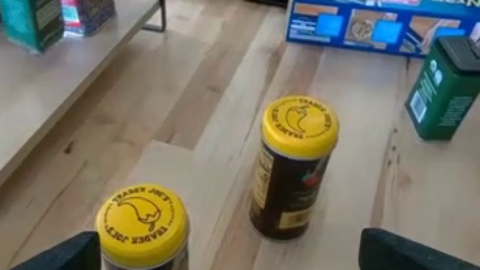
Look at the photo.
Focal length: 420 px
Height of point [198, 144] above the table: 0.000 m
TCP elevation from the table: 0.191 m
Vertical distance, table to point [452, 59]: 0.082 m
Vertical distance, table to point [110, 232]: 0.109 m
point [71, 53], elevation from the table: 0.045 m
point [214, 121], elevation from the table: 0.000 m
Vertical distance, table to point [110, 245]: 0.107 m
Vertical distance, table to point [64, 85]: 0.044 m
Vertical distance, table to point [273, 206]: 0.042 m
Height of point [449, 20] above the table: 0.049 m
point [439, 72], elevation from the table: 0.065 m
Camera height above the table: 0.285 m
